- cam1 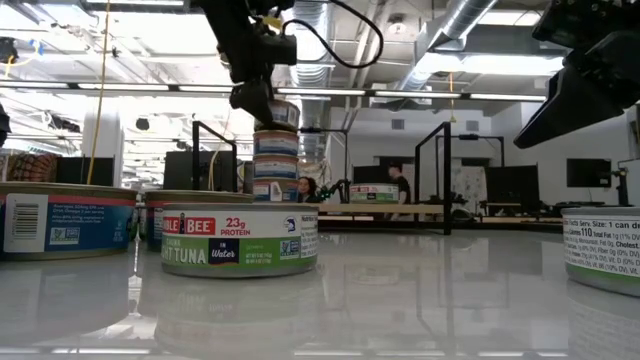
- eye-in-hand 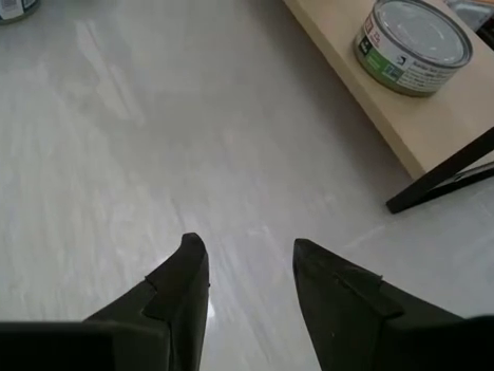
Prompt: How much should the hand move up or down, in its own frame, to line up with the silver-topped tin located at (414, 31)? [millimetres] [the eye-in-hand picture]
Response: 80 mm up in the tool frame.

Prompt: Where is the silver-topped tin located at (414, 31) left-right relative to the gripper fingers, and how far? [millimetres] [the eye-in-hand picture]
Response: It comes to 136 mm to the right.

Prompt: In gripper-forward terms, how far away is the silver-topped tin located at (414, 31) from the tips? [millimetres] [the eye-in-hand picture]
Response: About 195 mm along the axis.

